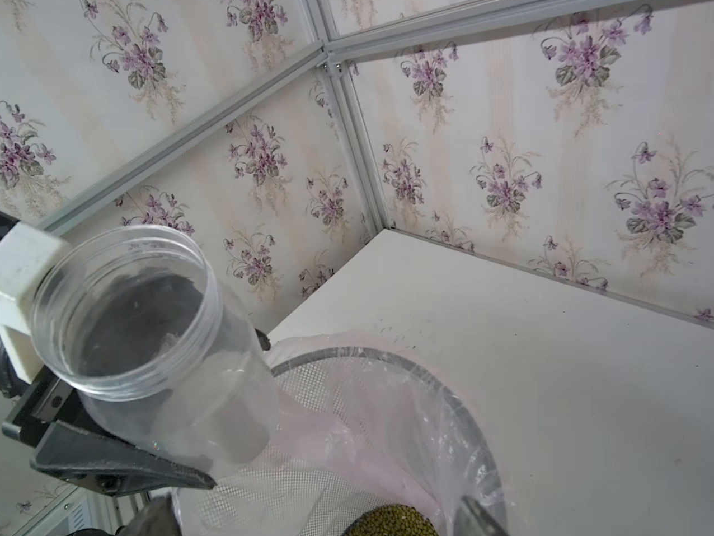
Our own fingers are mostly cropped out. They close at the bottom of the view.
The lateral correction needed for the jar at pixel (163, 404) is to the left.
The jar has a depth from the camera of 14.5 cm.
